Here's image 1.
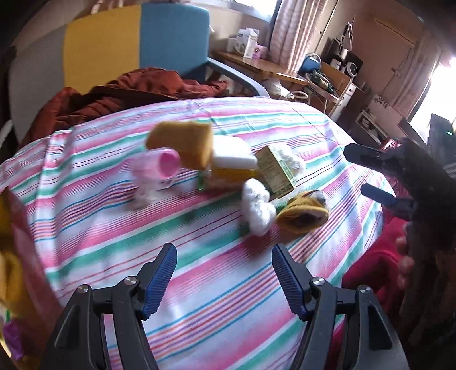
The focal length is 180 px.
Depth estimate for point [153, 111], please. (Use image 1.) Estimated at 0.319 m.
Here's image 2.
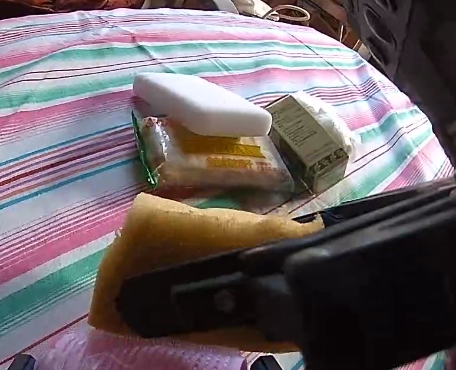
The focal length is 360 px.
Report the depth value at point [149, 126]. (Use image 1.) 0.288 m.
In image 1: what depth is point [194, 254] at About 0.180 m from the camera.
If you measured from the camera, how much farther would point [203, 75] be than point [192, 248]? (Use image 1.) Around 0.615 m deeper.
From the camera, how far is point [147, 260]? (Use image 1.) About 0.163 m.
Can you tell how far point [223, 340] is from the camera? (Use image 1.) It's roughly 0.130 m from the lens.
